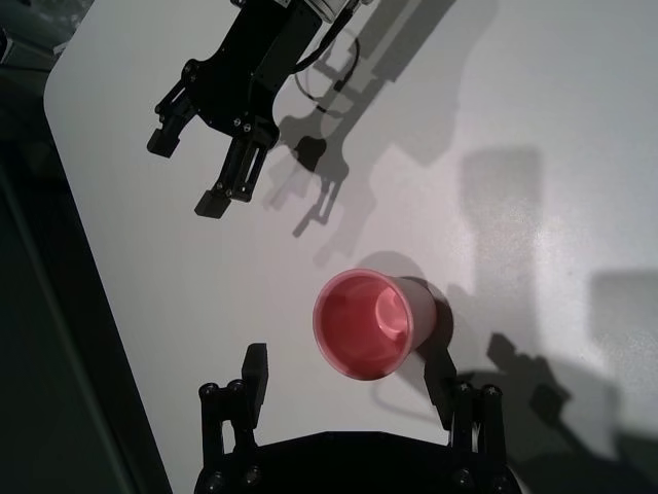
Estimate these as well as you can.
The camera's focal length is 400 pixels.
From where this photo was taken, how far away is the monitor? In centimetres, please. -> not found
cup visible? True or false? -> true
